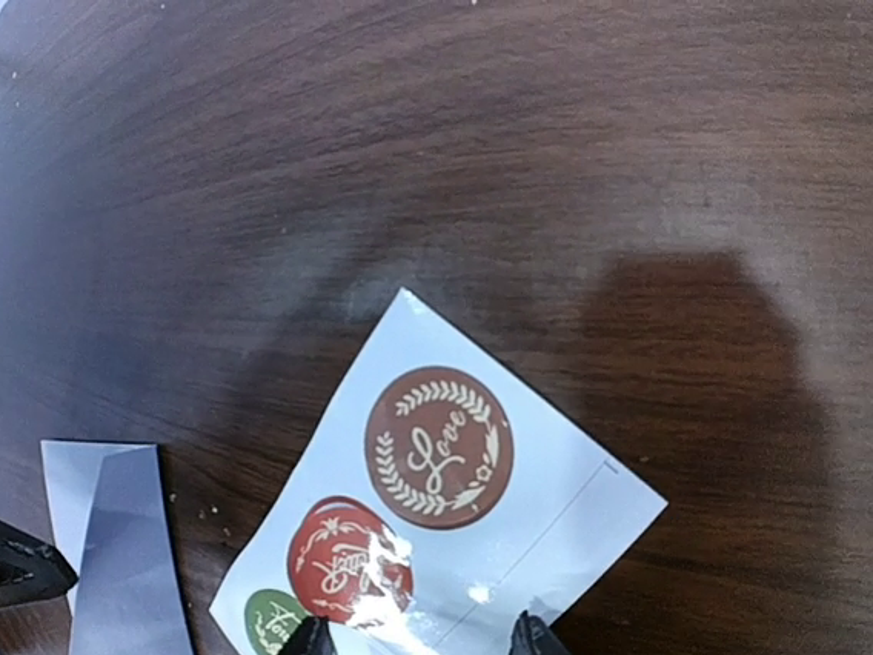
The answer for where the green sticker at (274, 614) is vertically in the image relative to the brown sticker at (438, 437) is down.
To be in the horizontal centre of the wrist-camera image, the green sticker at (274, 614) would need to be nudged to the right.
Moving the brown sticker at (438, 437) over to the green sticker at (274, 614) requires a horizontal shift in the frame to the left.
